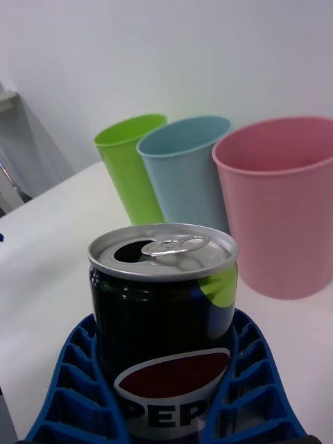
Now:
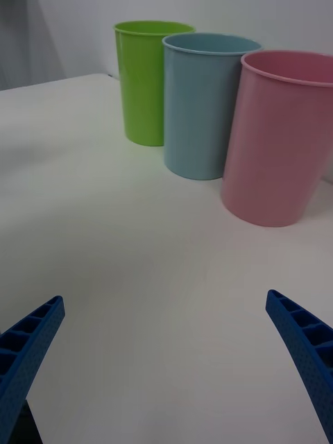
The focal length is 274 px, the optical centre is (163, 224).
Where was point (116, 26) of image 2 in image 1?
[96, 140]
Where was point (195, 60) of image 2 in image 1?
[171, 163]
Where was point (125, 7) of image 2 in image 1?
[105, 107]
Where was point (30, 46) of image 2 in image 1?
[39, 153]
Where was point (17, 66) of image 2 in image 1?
[33, 171]
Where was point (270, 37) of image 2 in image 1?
[239, 101]
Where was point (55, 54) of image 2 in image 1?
[59, 155]
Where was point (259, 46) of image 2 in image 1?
[228, 125]
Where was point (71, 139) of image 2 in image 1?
[85, 244]
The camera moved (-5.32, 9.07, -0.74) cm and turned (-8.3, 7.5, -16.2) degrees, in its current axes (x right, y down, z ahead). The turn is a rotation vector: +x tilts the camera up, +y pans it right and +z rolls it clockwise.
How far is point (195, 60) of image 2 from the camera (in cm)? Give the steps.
Match in image 1: (171, 163)
Lens distortion: small
Without the rotation = (171, 163) rotated by (8.3, -7.5, 16.2) degrees = (158, 120)
Disparity in y = 120 - 60 = 60 px
Pixels from centre = 120 - 224 = -104 px
Depth = (focal length · move down - pixels from centre · move ahead) / disparity = (274 · 9.07 - (-104) · (-0.74)) / 60 = (2485.18 - 76.96) / 60 = 2408.22 / 60 = 40.1 cm
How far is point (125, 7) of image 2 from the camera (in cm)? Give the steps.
Match in image 1: (105, 107)
Lens distortion: too large to triangulate
Depth by eye ≈ 80.8 cm
